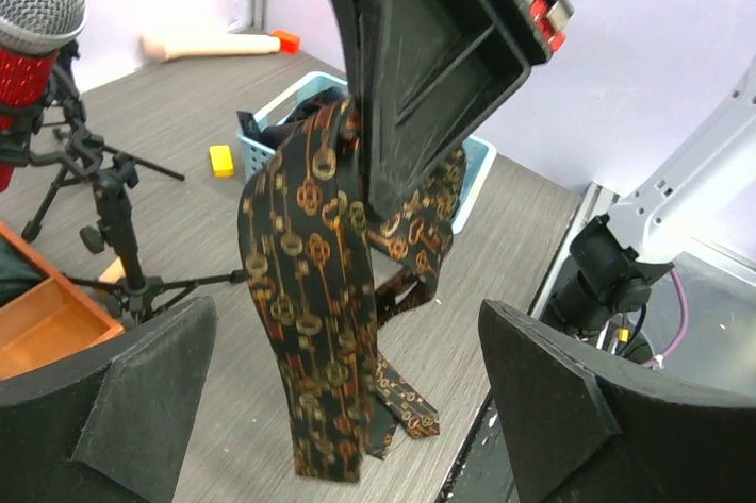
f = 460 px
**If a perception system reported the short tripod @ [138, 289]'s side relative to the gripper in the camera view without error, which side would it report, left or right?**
Left

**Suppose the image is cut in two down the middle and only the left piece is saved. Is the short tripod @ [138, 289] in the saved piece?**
Yes

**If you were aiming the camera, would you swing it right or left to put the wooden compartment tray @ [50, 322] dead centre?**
Left

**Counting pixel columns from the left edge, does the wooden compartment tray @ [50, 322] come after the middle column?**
No

